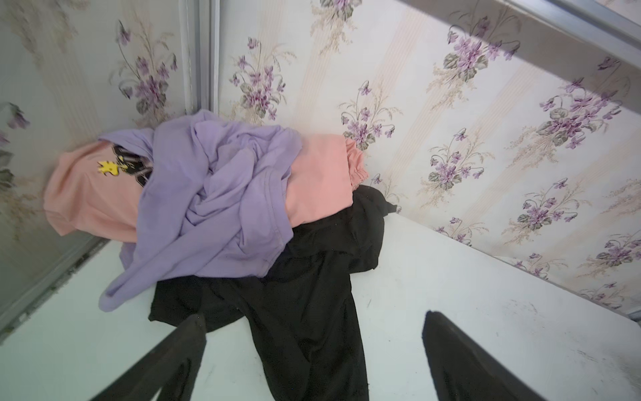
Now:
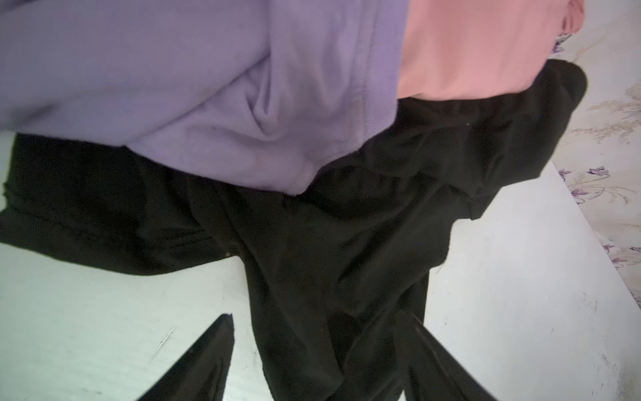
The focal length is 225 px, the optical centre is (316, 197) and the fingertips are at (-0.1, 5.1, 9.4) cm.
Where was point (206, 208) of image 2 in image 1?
[226, 290]
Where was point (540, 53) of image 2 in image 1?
[348, 190]
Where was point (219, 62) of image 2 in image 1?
[226, 235]
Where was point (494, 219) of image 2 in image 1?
[396, 266]
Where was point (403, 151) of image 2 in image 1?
[306, 244]
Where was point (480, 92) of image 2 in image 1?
[330, 212]
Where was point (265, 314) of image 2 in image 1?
[264, 341]
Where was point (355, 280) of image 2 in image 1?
[308, 316]
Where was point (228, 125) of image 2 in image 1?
[231, 253]
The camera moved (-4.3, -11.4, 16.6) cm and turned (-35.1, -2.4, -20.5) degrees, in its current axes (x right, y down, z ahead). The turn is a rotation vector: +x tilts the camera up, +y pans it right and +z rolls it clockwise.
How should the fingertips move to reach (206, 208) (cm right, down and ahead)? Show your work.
In image 1: (226, 290)
Lens distortion: small, but non-square pixels can throw off triangulation
Depth by eye ≈ 11.3 cm
Right of the camera = (x − centre x) × depth ÷ focal length = (206 − 316) × 11.3 ÷ 225 = -5.5 cm
Down from the camera = (y − centre y) × depth ÷ focal length = (208 − 197) × 11.3 ÷ 225 = 0.6 cm
From the fingertips = (right, down, depth) − fingertips = (-5.5, 0.6, 11.3) − (-0.1, 5.1, 9.4) = (-5.4, -4.5, 1.9) cm
Between the fingers? no
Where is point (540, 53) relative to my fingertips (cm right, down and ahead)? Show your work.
In image 1: (348, 190)
Lens distortion: small
Without the rotation = (348, 190) rotated by (35.1, 2.4, 20.5) degrees = (396, 50)
Shift in x = 396 − 540 = -144 px
Pixels from centre = 396 − 316 = 80 px
Depth = (focal length × move right − pixels from centre × move ahead) ÷ shift = (225 × (-4.3) − 80 × 16.6) ÷ (-144) = (-967.5 − 1328) ÷ (-144) = -2295.5 ÷ (-144) = 15.9 cm
Right of the camera ≈ 15.9 cm
Down from the camera ≈ -9.5 cm
From the fingertips = (right, down, depth) − fingertips = (15.9, -9.5, 15.9) − (-0.1, 5.1, 9.4) = (16.0, -14.6, 6.5) cm
Between the fingers? no
